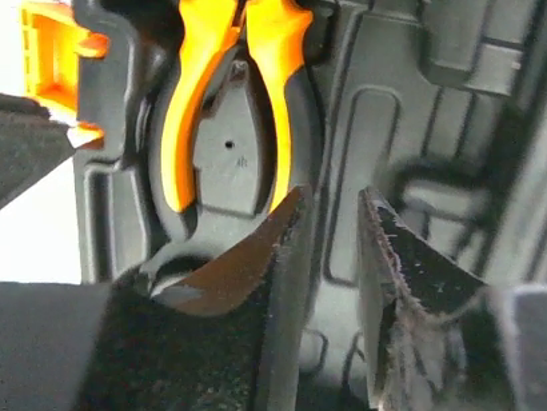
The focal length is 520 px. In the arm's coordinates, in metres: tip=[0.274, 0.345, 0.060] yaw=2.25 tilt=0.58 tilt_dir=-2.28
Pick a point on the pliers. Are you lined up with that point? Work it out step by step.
Pliers: pixel (246, 2)
Where the gripper would land: (346, 154)
Error right in the picture ≈ -0.029 m
Error up in the picture ≈ 0.053 m
Picture right, in the arm's axes = (cos(yaw), sin(yaw)) = (cos(2.25), sin(2.25)) = (-0.628, 0.778)
Picture up, in the arm's axes = (-sin(yaw), cos(yaw)) = (-0.778, -0.628)
Move = error right × picture right + error up × picture up = -0.029 × (-0.628, 0.778) + 0.053 × (-0.778, -0.628) = (-0.023, -0.056) m
New position = tip + move = (0.274, 0.345) + (-0.023, -0.056) = (0.251, 0.289) m
Distance to move = √((-0.023)² + (-0.056)²) = 0.061 m
Lined up (within 0.02 m)? 0.061 ≥ 0.02, so no
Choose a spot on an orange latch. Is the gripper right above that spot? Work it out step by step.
Orange latch: pixel (56, 42)
Where the gripper would land: (346, 154)
Error right in the picture ≈ -0.106 m
Error up in the picture ≈ 0.038 m
Picture right, in the arm's axes = (cos(yaw), sin(yaw)) = (cos(2.25), sin(2.25)) = (-0.628, 0.778)
Picture up, in the arm's axes = (-sin(yaw), cos(yaw)) = (-0.778, -0.628)
Move = error right × picture right + error up × picture up = -0.106 × (-0.628, 0.778) + 0.038 × (-0.778, -0.628) = (0.037, -0.106) m
New position = tip + move = (0.274, 0.345) + (0.037, -0.106) = (0.311, 0.239) m
Distance to move = √(0.037² + (-0.106)²) = 0.112 m
Lined up (within 0.02 m)? 0.112 ≥ 0.02, so no
